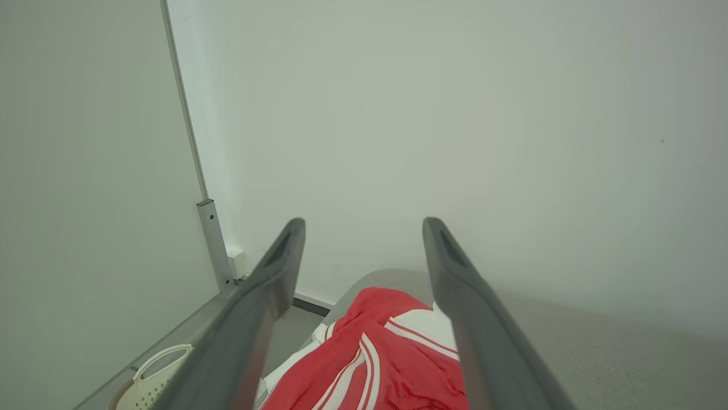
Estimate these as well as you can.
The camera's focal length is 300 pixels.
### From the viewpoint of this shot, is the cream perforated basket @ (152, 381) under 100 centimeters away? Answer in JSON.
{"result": true}

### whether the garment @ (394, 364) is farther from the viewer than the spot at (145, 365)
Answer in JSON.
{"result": false}

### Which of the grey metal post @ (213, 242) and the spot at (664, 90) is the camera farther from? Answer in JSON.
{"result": "grey metal post @ (213, 242)"}

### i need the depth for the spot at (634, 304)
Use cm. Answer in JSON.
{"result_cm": 52.7}

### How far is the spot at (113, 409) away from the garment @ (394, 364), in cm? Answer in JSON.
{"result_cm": 56.1}

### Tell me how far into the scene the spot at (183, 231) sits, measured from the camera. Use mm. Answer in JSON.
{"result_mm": 760}

